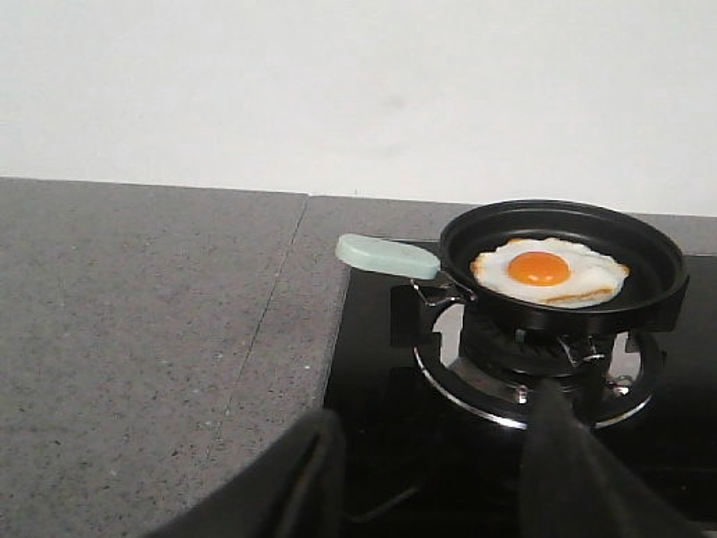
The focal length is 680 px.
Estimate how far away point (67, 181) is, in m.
0.712
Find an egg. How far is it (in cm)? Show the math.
Pixel: (548, 271)
Edge pixels: (474, 260), (623, 282)
Span in pixels = sqrt((623 - 474)^2 + (282 - 260)^2) = 151 px
True span: about 10.2 cm
Depth = focal length * true span / span in pixels = 680 * 10.2 / 151 = 45.9 cm
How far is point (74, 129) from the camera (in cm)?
67.9
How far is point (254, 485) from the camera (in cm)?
9.0
